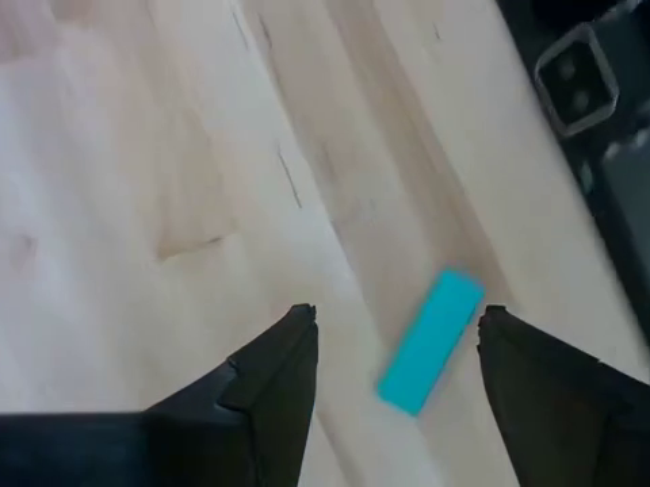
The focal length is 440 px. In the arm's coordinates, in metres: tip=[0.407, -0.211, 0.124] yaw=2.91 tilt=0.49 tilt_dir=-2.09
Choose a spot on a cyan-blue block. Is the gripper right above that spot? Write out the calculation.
Cyan-blue block: at (444, 315)
Spot straight below the gripper: (345, 312)
Gap right in the image: about 0.053 m
Gap up in the image: about -0.002 m
Image right, in the arm's axes = (cos(yaw), sin(yaw)) = (cos(2.91), sin(2.91)) = (-0.973, 0.230)
Image up, in the arm's axes = (-sin(yaw), cos(yaw)) = (-0.230, -0.973)
Move = gap right * image right + gap up * image up = 0.053 * (-0.973, 0.230) + (-0.002) * (-0.230, -0.973) = (-0.051, 0.014) m
Goal = tip + move = (0.407, -0.211) + (-0.051, 0.014) = (0.356, -0.197) m
Distance to move = sqrt((-0.051)^2 + 0.014^2) = 0.053 m
Lined up (within 0.02 m)? 0.053 >= 0.02, so no
